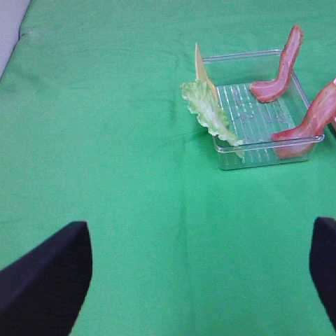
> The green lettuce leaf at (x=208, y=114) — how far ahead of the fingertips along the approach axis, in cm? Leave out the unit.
31.4
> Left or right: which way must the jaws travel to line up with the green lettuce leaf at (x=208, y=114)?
right
